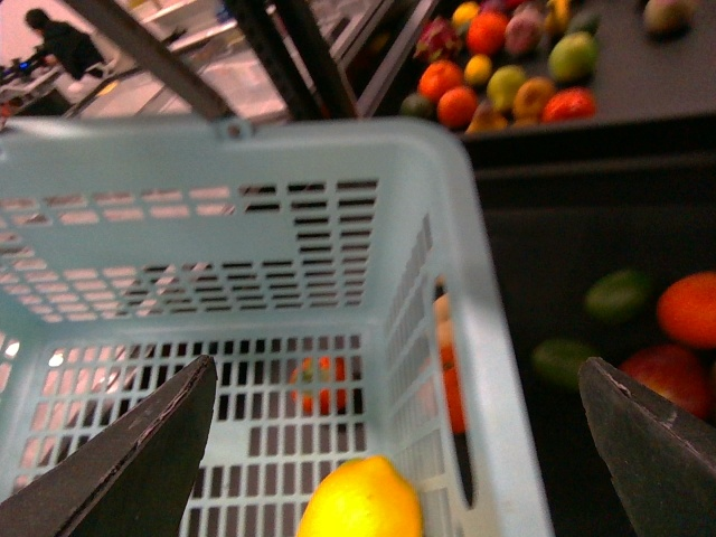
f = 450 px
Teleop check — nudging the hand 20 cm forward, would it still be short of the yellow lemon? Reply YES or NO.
NO
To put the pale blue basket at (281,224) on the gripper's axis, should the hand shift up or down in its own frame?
down
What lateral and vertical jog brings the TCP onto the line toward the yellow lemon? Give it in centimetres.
0.6 cm to the left; 17.4 cm down
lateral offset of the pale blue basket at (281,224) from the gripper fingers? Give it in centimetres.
5.9 cm to the left
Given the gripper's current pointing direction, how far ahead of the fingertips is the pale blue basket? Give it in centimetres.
19.6 cm
